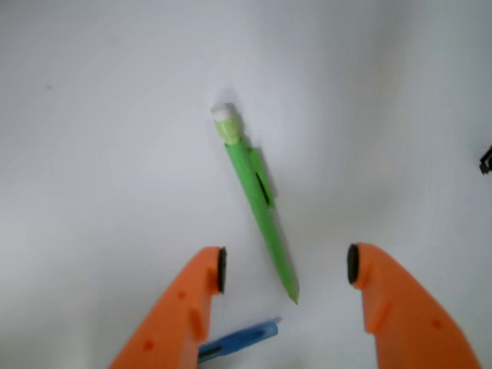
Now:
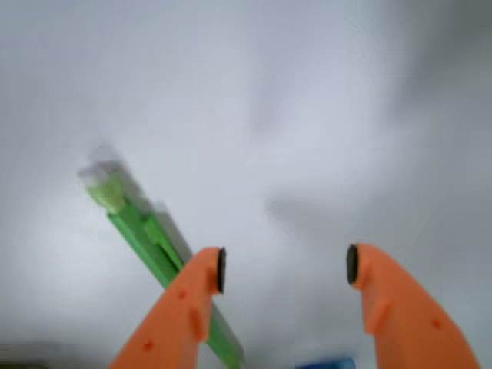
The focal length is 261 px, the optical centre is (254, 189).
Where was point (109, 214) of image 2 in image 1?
moved
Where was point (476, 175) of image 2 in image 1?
[354, 138]
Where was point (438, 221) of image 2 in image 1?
[329, 179]
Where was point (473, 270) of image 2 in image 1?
[361, 228]
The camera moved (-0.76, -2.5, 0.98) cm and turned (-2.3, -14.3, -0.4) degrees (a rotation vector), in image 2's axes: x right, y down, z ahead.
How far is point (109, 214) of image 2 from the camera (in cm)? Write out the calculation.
In image 1: it moved, so can't triangulate
Depth by eye ≈ 8.3 cm
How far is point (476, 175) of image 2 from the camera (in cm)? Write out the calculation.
In image 1: (354, 138)
Lens distortion: small
Without the rotation = (354, 138) rotated by (2.3, 14.3, 0.4) degrees = (441, 120)
Shift in y = 120 - 175 = -55 px
Pixels from centre = 120 - 189 = -69 px
Depth = (focal length * move down - pixels from centre * move ahead) / shift = (261 * (-2.5) - (-69) * 0.98) / (-55) = (-652.5 - (-67.62)) / (-55) = -584.88 / (-55) = 10.6 cm
